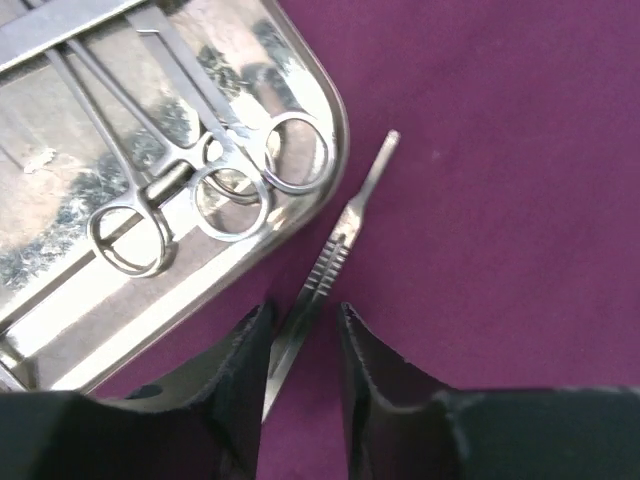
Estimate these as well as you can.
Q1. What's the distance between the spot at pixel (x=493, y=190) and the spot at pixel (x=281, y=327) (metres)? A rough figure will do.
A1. I'd say 0.10 metres.

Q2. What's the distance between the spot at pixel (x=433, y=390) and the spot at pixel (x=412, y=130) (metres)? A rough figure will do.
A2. I'd say 0.10 metres.

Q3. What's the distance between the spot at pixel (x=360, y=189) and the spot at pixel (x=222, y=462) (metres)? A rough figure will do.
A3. I'd say 0.10 metres.

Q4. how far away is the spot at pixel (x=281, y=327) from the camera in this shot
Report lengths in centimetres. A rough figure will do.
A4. 15 centimetres, roughly.

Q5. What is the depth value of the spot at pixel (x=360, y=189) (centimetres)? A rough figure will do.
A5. The spot at pixel (x=360, y=189) sits about 14 centimetres away.

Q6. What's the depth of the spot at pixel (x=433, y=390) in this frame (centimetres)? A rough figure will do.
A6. That's 7 centimetres.

